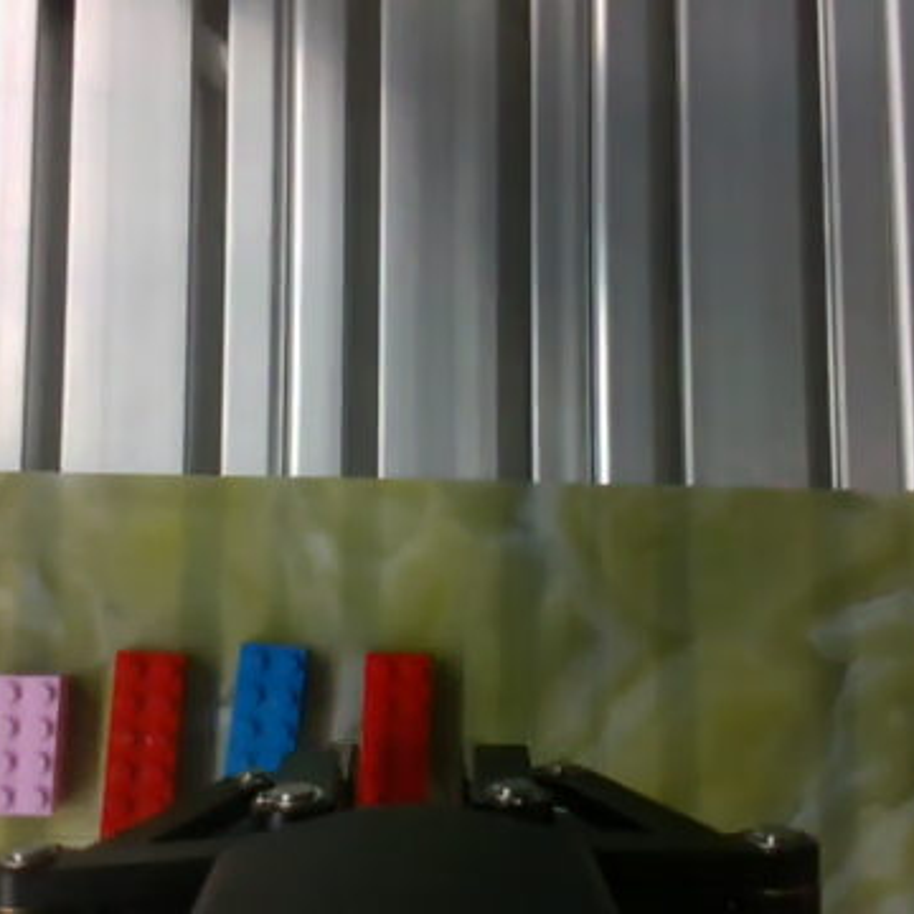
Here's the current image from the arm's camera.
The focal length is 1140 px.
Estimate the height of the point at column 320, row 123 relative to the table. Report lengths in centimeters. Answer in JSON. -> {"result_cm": 0.0}
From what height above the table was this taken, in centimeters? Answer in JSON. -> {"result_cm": 29.0}
